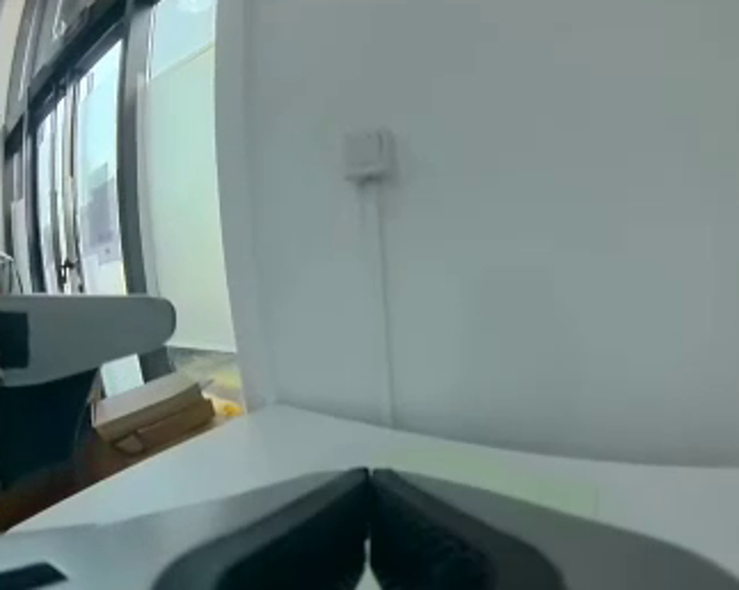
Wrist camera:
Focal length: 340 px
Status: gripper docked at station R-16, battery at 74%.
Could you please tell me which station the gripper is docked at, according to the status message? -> R-16
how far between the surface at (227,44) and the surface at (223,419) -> 0.914 m
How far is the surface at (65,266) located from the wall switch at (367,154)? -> 2.310 m
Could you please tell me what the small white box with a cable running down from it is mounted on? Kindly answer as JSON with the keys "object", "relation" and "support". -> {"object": "small white box", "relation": "on", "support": "wall"}
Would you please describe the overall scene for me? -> This is an indoor view over a white surface beside a plain, pale wall, with dark gripper fingers at the bottom edge. On the left there are tall, dark-framed windows or glass doors, and a brown cardboard box sits below them. Part of a grey and black piece of equipment also reaches in from the left.
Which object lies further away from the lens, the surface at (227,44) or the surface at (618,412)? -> The surface at (227,44)
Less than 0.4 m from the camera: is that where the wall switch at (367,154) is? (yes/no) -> No
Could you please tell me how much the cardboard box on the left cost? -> The photo can't show its price.
